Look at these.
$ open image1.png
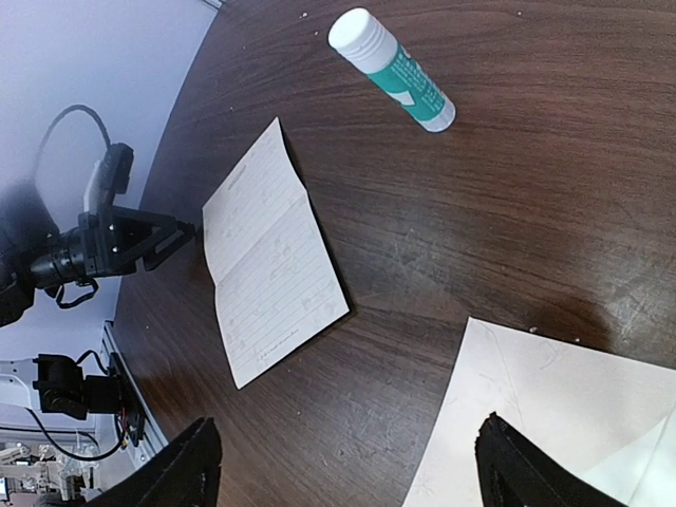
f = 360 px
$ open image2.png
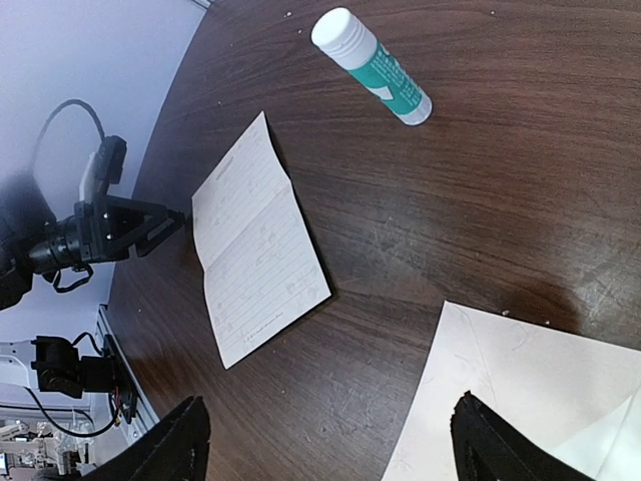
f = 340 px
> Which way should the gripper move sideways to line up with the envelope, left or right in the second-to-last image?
right
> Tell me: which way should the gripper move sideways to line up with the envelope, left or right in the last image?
right
